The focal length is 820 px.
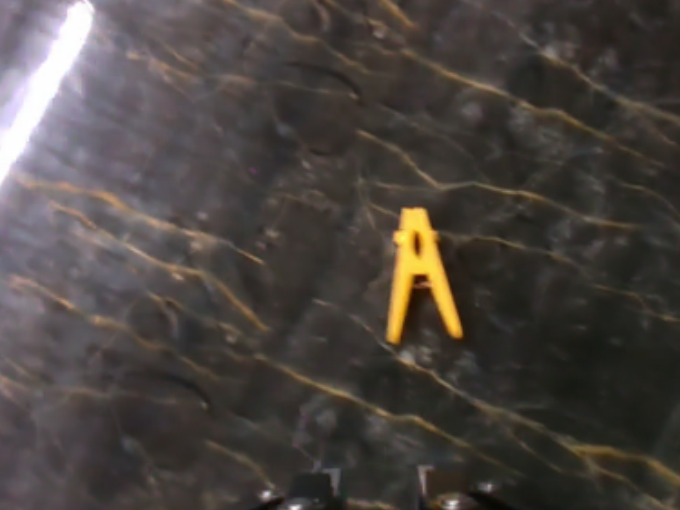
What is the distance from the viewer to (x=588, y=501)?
34.3 centimetres

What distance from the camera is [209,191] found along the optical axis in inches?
13.99

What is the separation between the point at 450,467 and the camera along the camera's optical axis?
346mm

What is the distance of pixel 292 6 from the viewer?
360mm

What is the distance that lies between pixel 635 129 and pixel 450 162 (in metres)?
0.083

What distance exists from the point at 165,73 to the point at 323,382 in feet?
0.488

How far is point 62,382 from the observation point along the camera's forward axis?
0.351 metres

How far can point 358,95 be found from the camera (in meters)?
0.357

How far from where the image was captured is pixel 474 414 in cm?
34.7

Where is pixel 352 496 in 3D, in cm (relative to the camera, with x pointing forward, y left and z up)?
(34.6, -0.5, -10.2)

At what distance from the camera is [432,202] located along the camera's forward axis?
1.157ft

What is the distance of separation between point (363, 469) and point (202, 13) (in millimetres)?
207

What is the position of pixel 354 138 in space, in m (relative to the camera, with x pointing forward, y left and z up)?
(0.355, -0.006, 0.050)

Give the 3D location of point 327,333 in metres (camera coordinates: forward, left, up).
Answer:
(0.350, 0.005, -0.033)

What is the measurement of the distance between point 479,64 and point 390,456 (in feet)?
0.570

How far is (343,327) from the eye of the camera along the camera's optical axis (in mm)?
350

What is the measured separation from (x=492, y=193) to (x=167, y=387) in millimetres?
161

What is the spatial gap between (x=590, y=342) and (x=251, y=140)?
170mm
